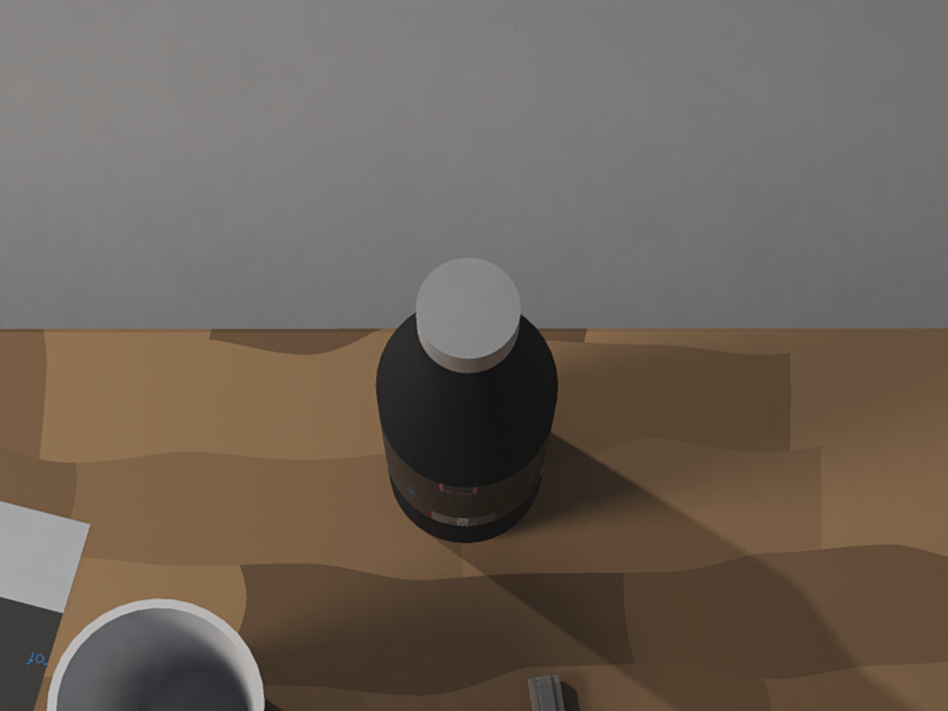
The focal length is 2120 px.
Operator: Looking at this photo, what's the depth of the bottle at (466, 405)?
[1] 0.347 metres [2] 0.654 metres
Robot: 2
Operator: Measure the straight-line distance from pixel (3, 540) to the bottle at (466, 405).
[1] 0.122 metres [2] 0.519 metres [3] 1.071 metres [4] 0.252 metres
Robot: 4
Operator: Tell me by how much pixel (417, 106) is farther from the camera than pixel (3, 540).
[1] 0.480 metres [2] 1.221 metres [3] 0.766 metres [4] 1.947 metres
Robot: 3
Operator: Find which of pixel (620, 64) and pixel (851, 671) lies farther from the camera.
[1] pixel (851, 671) [2] pixel (620, 64)
Robot: 2
Operator: Which sits in front relative to the camera, pixel (40, 536) or pixel (749, 66)?
[1] pixel (749, 66) [2] pixel (40, 536)
Robot: 2
Operator: Give me the range from the camera to pixel (808, 210).
[1] 1.568 metres [2] 0.335 metres [3] 0.725 metres
Robot: 1
Operator: If you measured straight from pixel (749, 66) to pixel (417, 106) with a ruler, what would you get?
[1] 0.152 metres [2] 0.252 metres
Robot: 2
